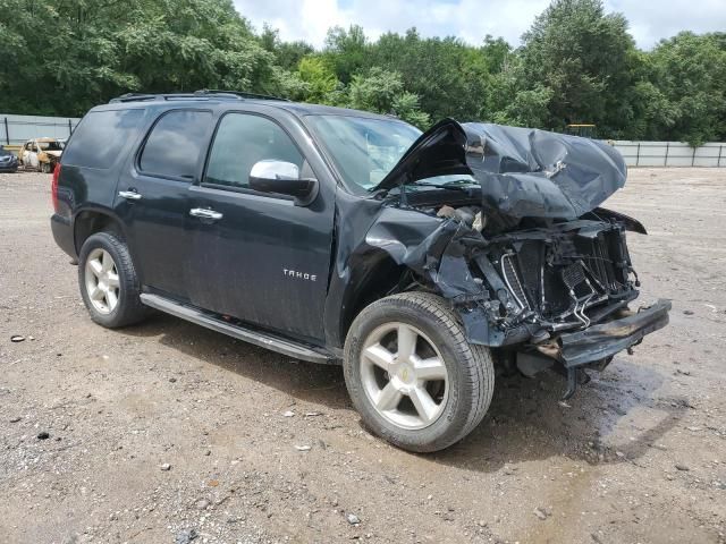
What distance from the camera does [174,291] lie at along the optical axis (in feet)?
15.5

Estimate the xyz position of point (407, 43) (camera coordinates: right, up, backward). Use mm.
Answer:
(3682, 18785, -51812)

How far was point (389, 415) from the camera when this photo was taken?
3.53 m

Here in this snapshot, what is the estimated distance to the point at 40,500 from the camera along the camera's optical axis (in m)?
2.97

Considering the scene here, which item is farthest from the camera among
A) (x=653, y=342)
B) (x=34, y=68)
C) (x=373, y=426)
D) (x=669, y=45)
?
(x=669, y=45)

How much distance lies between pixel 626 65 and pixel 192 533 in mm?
61144

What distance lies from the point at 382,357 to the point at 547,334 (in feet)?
2.92

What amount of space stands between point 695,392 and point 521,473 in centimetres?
185

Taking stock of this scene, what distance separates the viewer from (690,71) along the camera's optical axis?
192ft

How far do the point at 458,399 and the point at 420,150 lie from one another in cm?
138

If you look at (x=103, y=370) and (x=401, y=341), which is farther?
(x=103, y=370)

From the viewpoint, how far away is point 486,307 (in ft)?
10.4

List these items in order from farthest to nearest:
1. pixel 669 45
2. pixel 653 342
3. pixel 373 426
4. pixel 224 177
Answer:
pixel 669 45 > pixel 653 342 > pixel 224 177 > pixel 373 426

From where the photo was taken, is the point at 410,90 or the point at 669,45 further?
the point at 669,45

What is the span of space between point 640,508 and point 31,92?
3901 centimetres

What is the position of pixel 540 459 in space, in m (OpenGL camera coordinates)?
(0.98, -1.04, -3.48)

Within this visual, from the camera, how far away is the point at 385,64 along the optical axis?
51.3m

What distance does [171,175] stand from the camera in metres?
4.64

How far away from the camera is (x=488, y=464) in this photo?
11.2 feet

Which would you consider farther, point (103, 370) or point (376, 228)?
point (103, 370)

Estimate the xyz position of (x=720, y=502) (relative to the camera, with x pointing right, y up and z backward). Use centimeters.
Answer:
(176, -113, -310)

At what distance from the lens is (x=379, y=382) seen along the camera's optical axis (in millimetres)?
3666

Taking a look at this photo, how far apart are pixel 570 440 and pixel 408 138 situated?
8.08 feet
